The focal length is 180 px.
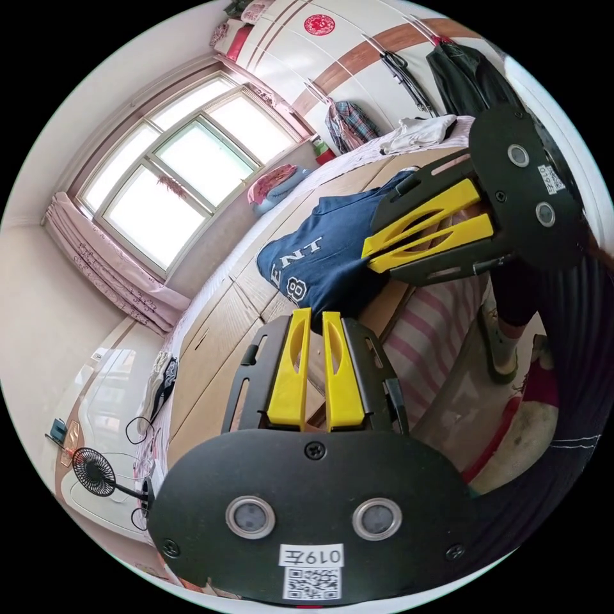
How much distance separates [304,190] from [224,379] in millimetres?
1588

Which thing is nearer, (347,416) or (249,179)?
(347,416)

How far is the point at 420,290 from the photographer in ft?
0.733

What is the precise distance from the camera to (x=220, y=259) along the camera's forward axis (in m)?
2.353

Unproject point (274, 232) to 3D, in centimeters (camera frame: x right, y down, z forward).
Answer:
(-20.0, -44.9, 94.5)

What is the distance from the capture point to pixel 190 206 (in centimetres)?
206.1

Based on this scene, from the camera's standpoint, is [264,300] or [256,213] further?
[256,213]

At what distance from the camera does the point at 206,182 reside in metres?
2.029

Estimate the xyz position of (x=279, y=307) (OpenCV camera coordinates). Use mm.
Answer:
(-73, -12, 427)

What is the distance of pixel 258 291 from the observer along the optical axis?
1.915 ft

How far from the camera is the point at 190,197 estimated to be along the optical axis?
200.6 cm

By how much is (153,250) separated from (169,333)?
1.283m

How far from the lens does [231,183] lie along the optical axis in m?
2.227

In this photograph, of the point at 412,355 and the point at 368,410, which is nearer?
the point at 368,410

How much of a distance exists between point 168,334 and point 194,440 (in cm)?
224.2

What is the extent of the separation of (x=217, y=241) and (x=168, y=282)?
3.017 feet

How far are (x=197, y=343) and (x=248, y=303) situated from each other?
1.385 feet

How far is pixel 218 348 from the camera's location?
552 mm

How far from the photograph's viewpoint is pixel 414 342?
0.706ft

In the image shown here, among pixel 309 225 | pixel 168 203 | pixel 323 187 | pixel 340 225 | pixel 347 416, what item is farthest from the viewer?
pixel 168 203

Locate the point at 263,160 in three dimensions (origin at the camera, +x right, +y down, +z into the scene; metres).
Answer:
(-0.771, -2.524, 2.296)

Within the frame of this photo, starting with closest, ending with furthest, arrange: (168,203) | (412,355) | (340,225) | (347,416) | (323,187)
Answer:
1. (347,416)
2. (412,355)
3. (340,225)
4. (323,187)
5. (168,203)
